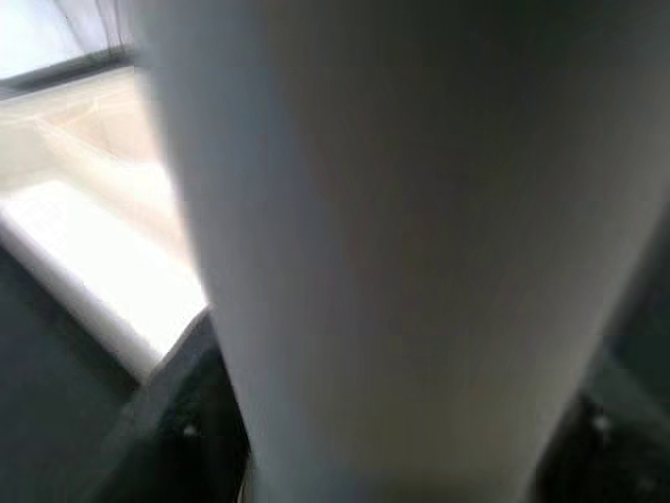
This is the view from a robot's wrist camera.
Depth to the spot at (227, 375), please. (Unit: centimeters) Its depth is about 6.3 centimeters.
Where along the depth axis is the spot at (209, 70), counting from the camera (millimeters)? Close to 47 millimeters.
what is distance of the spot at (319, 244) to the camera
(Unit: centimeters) The spot at (319, 244) sits about 4.9 centimeters away.
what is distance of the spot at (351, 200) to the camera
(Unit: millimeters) Roughly 46 millimeters from the viewpoint.
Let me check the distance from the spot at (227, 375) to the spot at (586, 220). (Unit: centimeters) Just about 5.2 centimeters.
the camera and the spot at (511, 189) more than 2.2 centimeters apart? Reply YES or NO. YES
